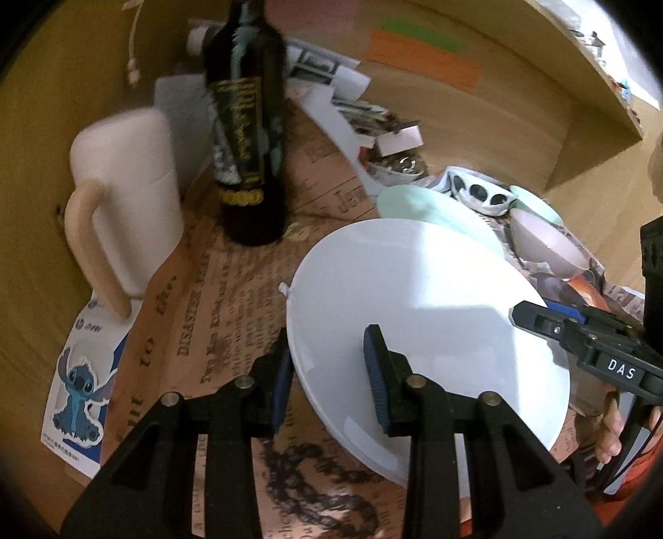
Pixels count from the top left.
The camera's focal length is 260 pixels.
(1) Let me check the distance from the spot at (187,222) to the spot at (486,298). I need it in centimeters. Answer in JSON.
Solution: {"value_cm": 26.5}
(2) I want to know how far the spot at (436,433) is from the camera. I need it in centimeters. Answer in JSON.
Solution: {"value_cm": 5.4}
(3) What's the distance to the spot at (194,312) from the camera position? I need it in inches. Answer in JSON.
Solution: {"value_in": 7.3}
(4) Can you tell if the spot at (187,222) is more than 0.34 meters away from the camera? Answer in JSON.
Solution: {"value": false}
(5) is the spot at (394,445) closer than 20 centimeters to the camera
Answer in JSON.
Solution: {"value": true}
